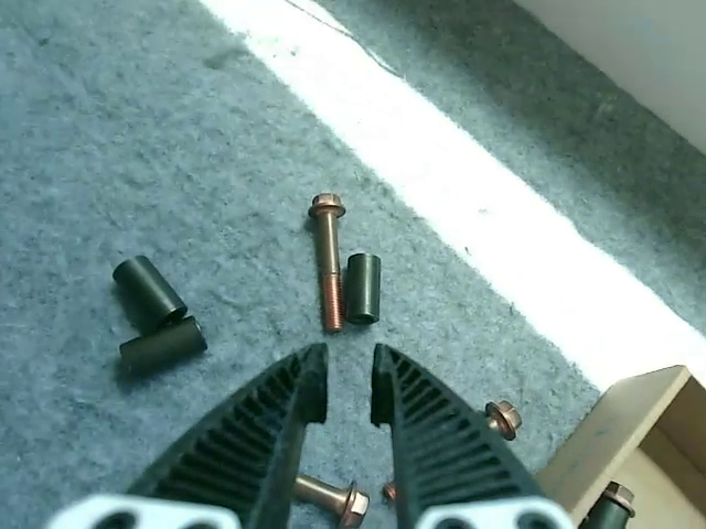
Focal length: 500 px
(1) Estimate the distance between the camera and the sleeve @ x=362, y=290.
Solution: 25.3 cm
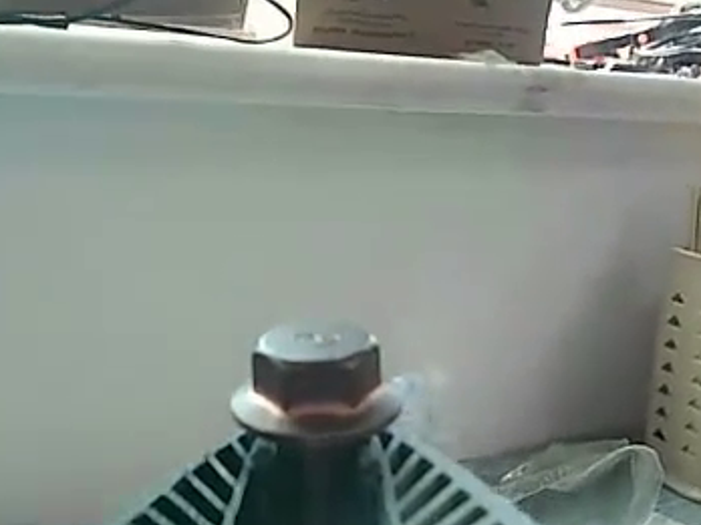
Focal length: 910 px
(2) Estimate the distance between the camera and the point at x=599, y=457.
Solution: 54.5 cm
